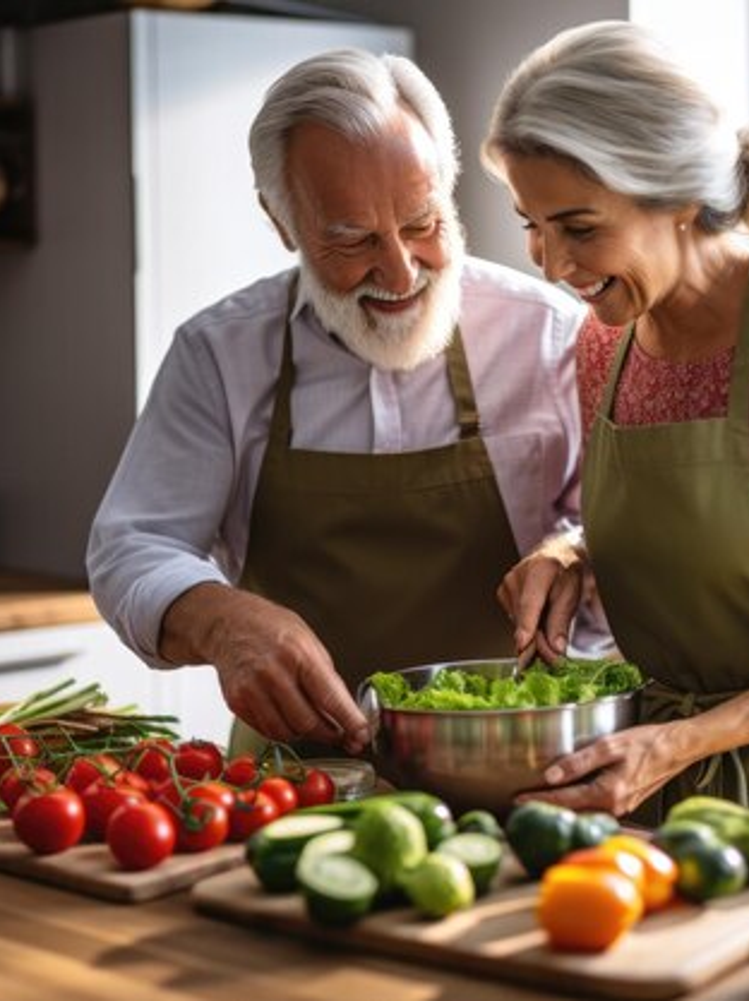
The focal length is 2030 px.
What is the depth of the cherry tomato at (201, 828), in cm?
221.5
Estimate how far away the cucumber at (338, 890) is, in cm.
193.5
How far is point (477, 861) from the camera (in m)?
2.01
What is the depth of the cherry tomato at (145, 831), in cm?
214.6
